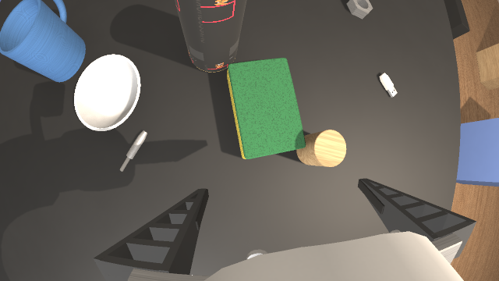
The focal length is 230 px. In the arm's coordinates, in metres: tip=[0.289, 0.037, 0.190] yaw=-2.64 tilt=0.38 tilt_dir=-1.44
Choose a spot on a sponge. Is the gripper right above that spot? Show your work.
Sponge: at (265, 108)
Going straight down, the gripper lands at: (253, 172)
Offset right in the image: about 0.011 m
Offset up in the image: about 0.061 m
Image right, in the arm's axes = (cos(yaw), sin(yaw)) = (cos(-2.64), sin(-2.64)) = (-0.877, -0.481)
Image up, in the arm's axes = (-sin(yaw), cos(yaw)) = (0.481, -0.877)
Move = offset right * image right + offset up * image up = 0.011 * (-0.877, -0.481) + 0.061 * (0.481, -0.877) = (0.020, -0.059) m
Target = tip + move = (0.289, 0.037) + (0.020, -0.059) = (0.309, -0.022) m
Length of the move = sqrt(0.020^2 + (-0.059)^2) = 0.062 m
Lined up (within 0.02 m)? 0.062 >= 0.02, so no
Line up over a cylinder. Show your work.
Cylinder: at (323, 149)
Going straight down, the gripper lands at: (253, 172)
Offset right in the image: about 0.058 m
Offset up in the image: about 0.020 m
Image right, in the arm's axes = (cos(yaw), sin(yaw)) = (cos(-2.64), sin(-2.64)) = (-0.877, -0.481)
Image up, in the arm's axes = (-sin(yaw), cos(yaw)) = (0.481, -0.877)
Move = offset right * image right + offset up * image up = 0.058 * (-0.877, -0.481) + 0.020 * (0.481, -0.877) = (-0.041, -0.045) m
Target = tip + move = (0.289, 0.037) + (-0.041, -0.045) = (0.248, -0.008) m
Length of the move = sqrt((-0.041)^2 + (-0.045)^2) = 0.061 m
Already lined up (within 0.02 m)? 0.061 >= 0.02, so no
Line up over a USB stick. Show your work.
USB stick: at (387, 84)
Going straight down, the gripper lands at: (253, 172)
Offset right in the image: about 0.187 m
Offset up in the image: about 0.100 m
Image right, in the arm's axes = (cos(yaw), sin(yaw)) = (cos(-2.64), sin(-2.64)) = (-0.877, -0.481)
Image up, in the arm's axes = (-sin(yaw), cos(yaw)) = (0.481, -0.877)
Move = offset right * image right + offset up * image up = 0.187 * (-0.877, -0.481) + 0.100 * (0.481, -0.877) = (-0.116, -0.178) m
Target = tip + move = (0.289, 0.037) + (-0.116, -0.178) = (0.173, -0.141) m
Length of the move = sqrt((-0.116)^2 + (-0.178)^2) = 0.212 m
Already lined up (within 0.02 m)? 0.212 >= 0.02, so no
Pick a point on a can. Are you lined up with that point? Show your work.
Can: at (211, 31)
Going straight down, the gripper lands at: (253, 172)
Offset right in the image: about -0.038 m
Offset up in the image: about 0.108 m
Image right, in the arm's axes = (cos(yaw), sin(yaw)) = (cos(-2.64), sin(-2.64)) = (-0.877, -0.481)
Image up, in the arm's axes = (-sin(yaw), cos(yaw)) = (0.481, -0.877)
Move = offset right * image right + offset up * image up = -0.038 * (-0.877, -0.481) + 0.108 * (0.481, -0.877) = (0.085, -0.076) m
Target = tip + move = (0.289, 0.037) + (0.085, -0.076) = (0.374, -0.039) m
Length of the move = sqrt(0.085^2 + (-0.076)^2) = 0.114 m
Lined up (within 0.02 m)? 0.114 >= 0.02, so no
